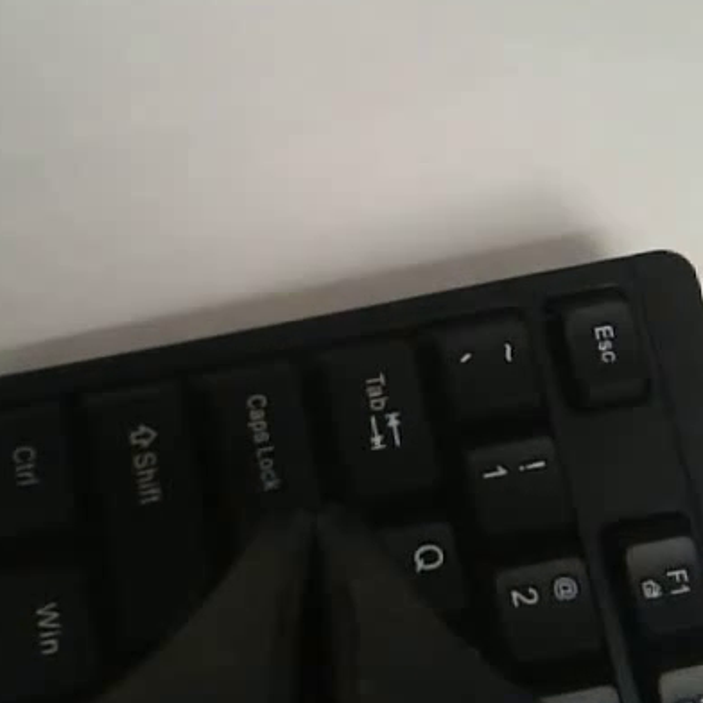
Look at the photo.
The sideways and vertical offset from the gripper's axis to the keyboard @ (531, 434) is 1.4 in to the right and 0.6 in up.
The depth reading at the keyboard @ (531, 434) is 5.5 in.
